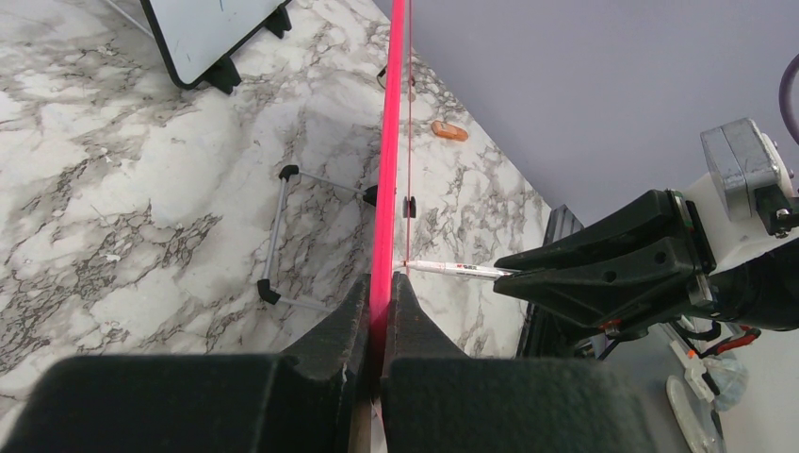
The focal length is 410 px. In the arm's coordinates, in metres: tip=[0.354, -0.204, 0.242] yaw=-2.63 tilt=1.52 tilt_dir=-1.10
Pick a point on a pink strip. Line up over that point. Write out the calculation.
Pink strip: pixel (375, 329)
Going straight down, the gripper lands at: (207, 406)
Offset right in the image ≈ -0.026 m, after correcting for the viewing angle (in raw pixels, the point is right of the landing spot)
Offset up in the image ≈ -0.037 m, after correcting for the viewing angle (in raw pixels, the point is above the landing spot)
Image right, in the arm's axes = (cos(yaw), sin(yaw)) = (cos(-2.63), sin(-2.63)) = (-0.872, -0.490)
Image up, in the arm's axes = (-sin(yaw), cos(yaw)) = (0.490, -0.872)
Move = offset right · image right + offset up · image up = -0.026 · (-0.872, -0.490) + (-0.037) · (0.490, -0.872) = (0.005, 0.045) m
Target = tip + move = (0.354, -0.204) + (0.005, 0.045) = (0.359, -0.159) m
Length of the move = √(0.005² + 0.045²) = 0.045 m
Lined up before moving (within 0.02 m)? 0.045 ≥ 0.02, so no
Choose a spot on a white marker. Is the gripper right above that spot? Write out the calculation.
White marker: pixel (470, 271)
Going straight down, the gripper lands at: (207, 406)
Offset right in the image ≈ 0.127 m
Offset up in the image ≈ 0.085 m
Image right, in the arm's axes = (cos(yaw), sin(yaw)) = (cos(-2.63), sin(-2.63)) = (-0.872, -0.490)
Image up, in the arm's axes = (-sin(yaw), cos(yaw)) = (0.490, -0.872)
Move = offset right · image right + offset up · image up = 0.127 · (-0.872, -0.490) + 0.085 · (0.490, -0.872) = (-0.069, -0.136) m
Target = tip + move = (0.354, -0.204) + (-0.069, -0.136) = (0.285, -0.340) m
Length of the move = √((-0.069)² + (-0.136)²) = 0.153 m
Lined up (within 0.02 m)? 0.153 ≥ 0.02, so no
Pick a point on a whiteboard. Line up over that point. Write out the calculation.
Whiteboard: pixel (201, 27)
Going straight down, the gripper lands at: (207, 406)
Offset right in the image ≈ -0.109 m
Offset up in the image ≈ 0.310 m
Image right, in the arm's axes = (cos(yaw), sin(yaw)) = (cos(-2.63), sin(-2.63)) = (-0.872, -0.490)
Image up, in the arm's axes = (-sin(yaw), cos(yaw)) = (0.490, -0.872)
Move = offset right · image right + offset up · image up = -0.109 · (-0.872, -0.490) + 0.310 · (0.490, -0.872) = (0.247, -0.217) m
Target = tip + move = (0.354, -0.204) + (0.247, -0.217) = (0.601, -0.421) m
Length of the move = √(0.247² + (-0.217)²) = 0.329 m
Lined up before moving (within 0.02 m)? 0.329 ≥ 0.02, so no
